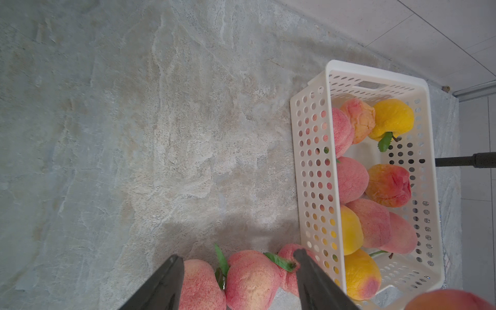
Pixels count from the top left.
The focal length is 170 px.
Q: What two moves in the plane perpendicular to the gripper's axis would put the TCP in line with the white perforated basket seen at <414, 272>? Answer in a sentence.
A: For a straight-on approach to the white perforated basket, shift the end effector 31.8 cm to the right and 22.8 cm down.
Q: how far till the fingertips are even with the orange-pink peach seen at <372, 213>
Answer in a sentence.
A: The forward distance from the fingertips along the approach axis to the orange-pink peach seen at <372, 213> is 14.4 cm.
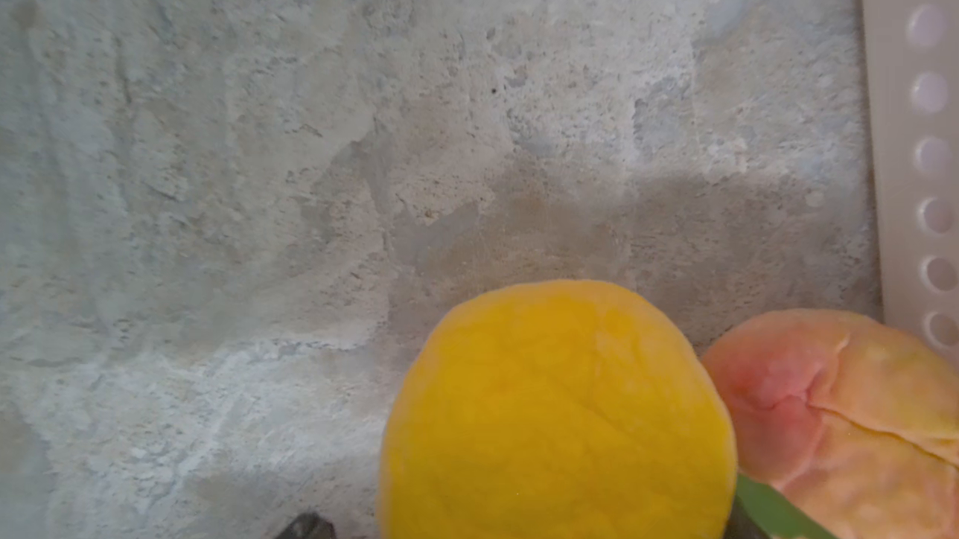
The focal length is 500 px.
Q: What two moves in the plane perpendicular to the gripper's axis would put the TCP in line with the white perforated basket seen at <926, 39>? Answer in a sentence.
A: For a straight-on approach to the white perforated basket, shift the end effector 9.5 cm to the right and 7.5 cm up.
Q: how far till the fingertips are even with the white perforated basket
Answer in a sentence.
A: The forward distance from the fingertips along the approach axis to the white perforated basket is 6.6 cm.
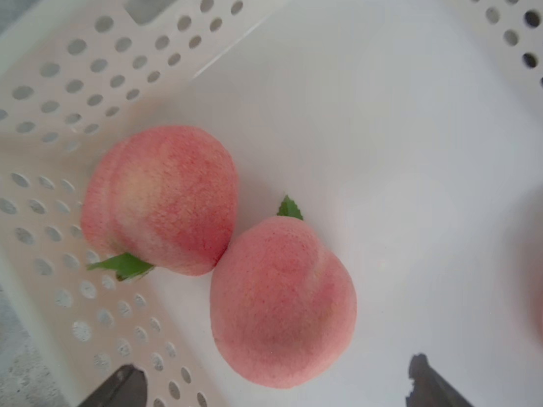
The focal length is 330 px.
Q: What two moves in the plane perpendicular to the gripper's axis would put the TCP in line with the white perforated basket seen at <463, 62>? Answer in a sentence.
A: For a straight-on approach to the white perforated basket, shift the end effector 10.2 cm to the right and 6.3 cm up.
Q: how far till the fingertips are even with the white perforated basket
Answer in a sentence.
A: The forward distance from the fingertips along the approach axis to the white perforated basket is 13.0 cm.
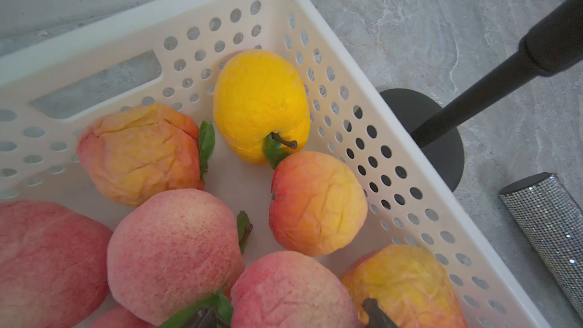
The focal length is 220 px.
Q: What two moves in the plane perpendicular to the gripper's axis would put the TCP in line with the wrinkled pink peach seen at <47, 244>? Answer in a sentence.
A: For a straight-on approach to the wrinkled pink peach seen at <47, 244>, shift the end effector 11.5 cm to the left and 2.1 cm up.
Q: how far till the fingertips are even with the wrinkled pink peach seen at <47, 244>
Answer in a sentence.
A: The forward distance from the fingertips along the approach axis to the wrinkled pink peach seen at <47, 244> is 1.8 cm.
